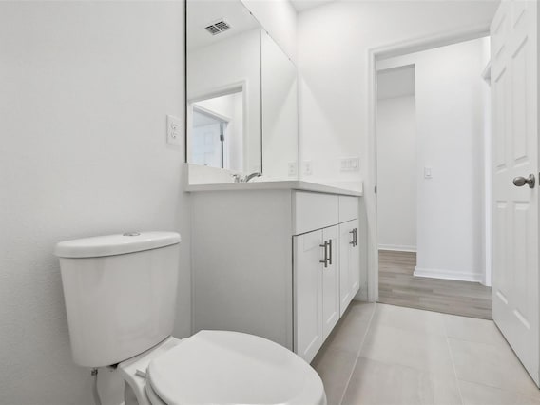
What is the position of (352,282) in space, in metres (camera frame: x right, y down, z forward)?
(0.54, 0.53, 1.90)

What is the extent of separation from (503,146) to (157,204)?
1821 mm

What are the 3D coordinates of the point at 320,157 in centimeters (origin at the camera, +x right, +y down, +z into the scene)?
(43, -38, 240)

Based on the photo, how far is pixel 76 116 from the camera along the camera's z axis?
3.00 ft

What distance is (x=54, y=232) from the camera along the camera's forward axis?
86cm

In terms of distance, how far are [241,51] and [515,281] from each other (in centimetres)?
194

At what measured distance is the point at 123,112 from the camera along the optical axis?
1.06 meters

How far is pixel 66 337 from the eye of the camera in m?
0.89

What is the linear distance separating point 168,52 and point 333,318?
1480mm

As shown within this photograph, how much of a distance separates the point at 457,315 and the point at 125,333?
2.04 meters

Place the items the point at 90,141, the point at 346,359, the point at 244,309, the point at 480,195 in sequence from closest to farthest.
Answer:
the point at 90,141 → the point at 244,309 → the point at 346,359 → the point at 480,195

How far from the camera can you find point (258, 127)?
6.44 ft

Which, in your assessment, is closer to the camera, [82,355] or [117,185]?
[82,355]

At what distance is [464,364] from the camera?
4.40 ft

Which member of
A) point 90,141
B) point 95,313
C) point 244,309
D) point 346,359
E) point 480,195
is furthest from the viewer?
point 480,195

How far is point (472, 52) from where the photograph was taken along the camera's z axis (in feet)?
8.76

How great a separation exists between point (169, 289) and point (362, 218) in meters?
1.65

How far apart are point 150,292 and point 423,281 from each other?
2.59 m

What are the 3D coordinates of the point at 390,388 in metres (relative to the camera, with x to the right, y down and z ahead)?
(0.50, 0.77, 1.18)

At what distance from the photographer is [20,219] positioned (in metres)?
0.78

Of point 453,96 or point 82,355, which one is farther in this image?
point 453,96

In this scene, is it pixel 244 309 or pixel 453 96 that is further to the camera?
pixel 453 96

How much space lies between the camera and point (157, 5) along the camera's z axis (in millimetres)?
1203
